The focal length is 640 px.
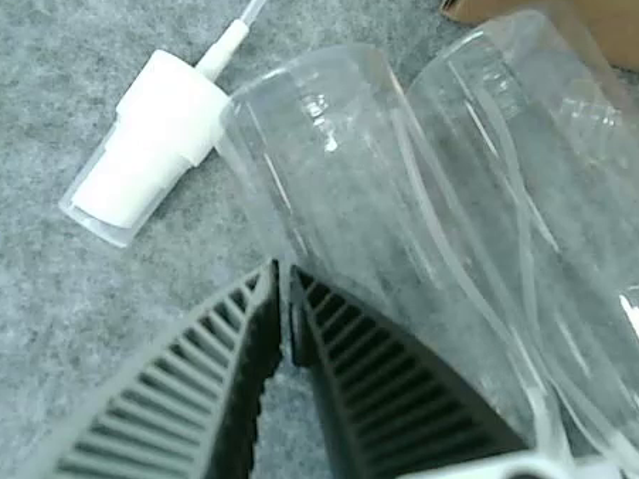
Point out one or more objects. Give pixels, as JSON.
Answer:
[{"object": "clear bottle", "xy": [362, 224]}]

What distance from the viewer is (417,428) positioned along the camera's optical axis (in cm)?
8.9

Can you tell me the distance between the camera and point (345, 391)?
0.097 meters

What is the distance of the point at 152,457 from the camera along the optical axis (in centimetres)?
8.5

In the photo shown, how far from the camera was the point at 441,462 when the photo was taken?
3.28 inches

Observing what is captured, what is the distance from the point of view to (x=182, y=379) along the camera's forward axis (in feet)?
0.324

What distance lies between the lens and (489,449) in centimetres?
8.4

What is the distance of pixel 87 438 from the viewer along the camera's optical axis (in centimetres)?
8.8

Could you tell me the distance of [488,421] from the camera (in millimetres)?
88

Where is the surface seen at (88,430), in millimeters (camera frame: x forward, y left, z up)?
(89, 31, -26)
